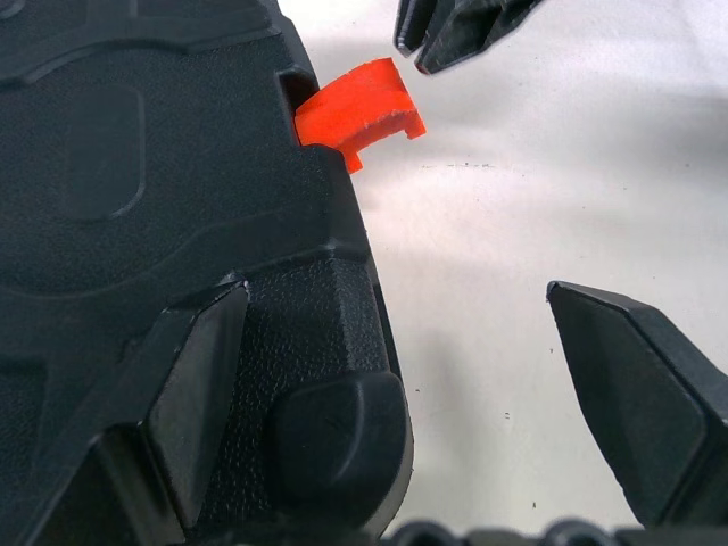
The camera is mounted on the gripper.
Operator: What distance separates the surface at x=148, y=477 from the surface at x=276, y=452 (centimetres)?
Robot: 2.7 centimetres.
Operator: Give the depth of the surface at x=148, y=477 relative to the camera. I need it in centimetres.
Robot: 6.2 centimetres.
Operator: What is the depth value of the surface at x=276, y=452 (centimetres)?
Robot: 8.5 centimetres.
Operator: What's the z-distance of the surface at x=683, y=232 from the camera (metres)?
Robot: 0.171 metres.
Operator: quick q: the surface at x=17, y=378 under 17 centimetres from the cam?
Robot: Yes.
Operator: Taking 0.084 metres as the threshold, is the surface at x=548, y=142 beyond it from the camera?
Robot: Yes.
